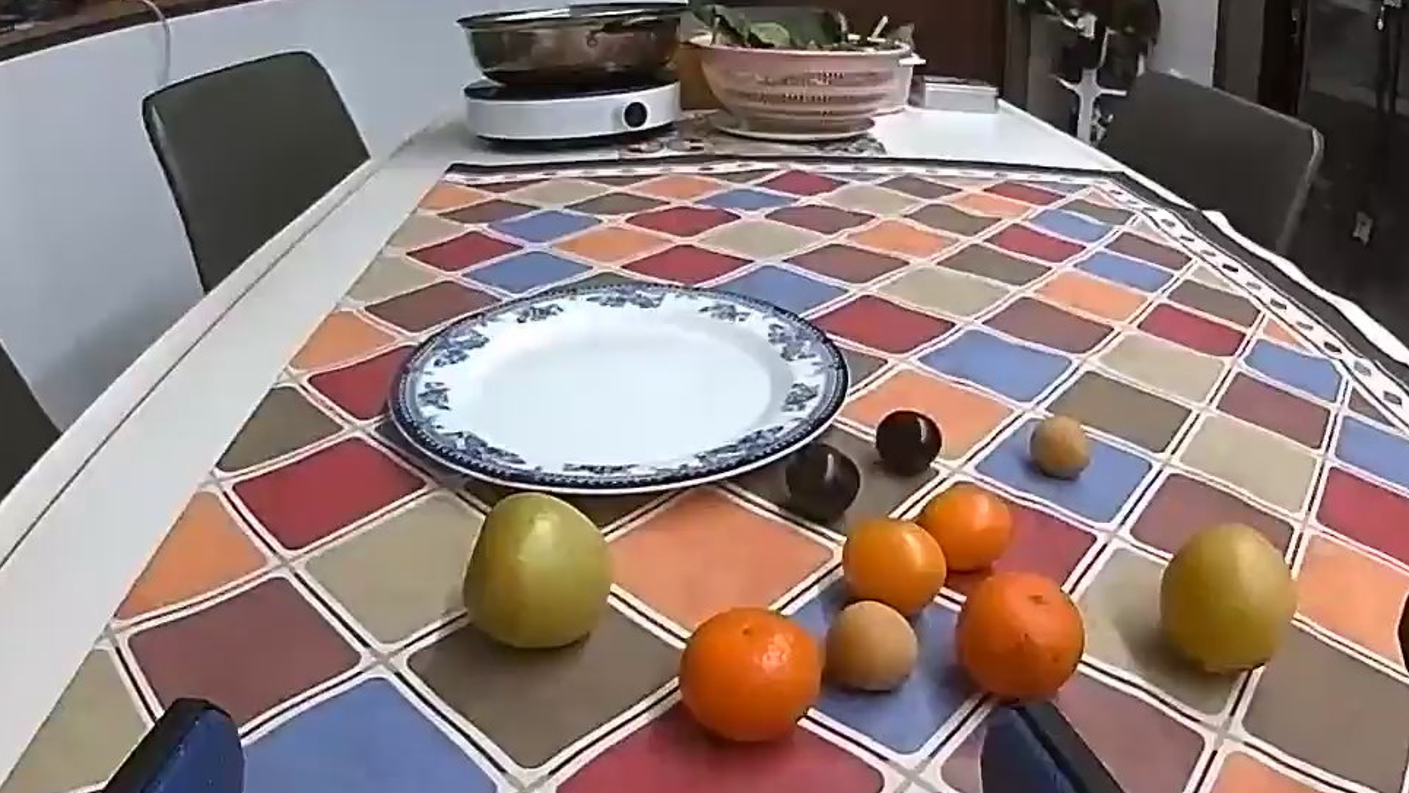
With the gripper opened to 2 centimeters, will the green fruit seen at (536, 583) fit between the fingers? Nope.
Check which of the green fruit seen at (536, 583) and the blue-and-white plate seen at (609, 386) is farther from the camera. The blue-and-white plate.
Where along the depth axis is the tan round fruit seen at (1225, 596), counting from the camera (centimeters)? 23.3 centimeters.
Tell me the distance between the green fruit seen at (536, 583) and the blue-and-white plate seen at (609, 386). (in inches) 7.6 inches.
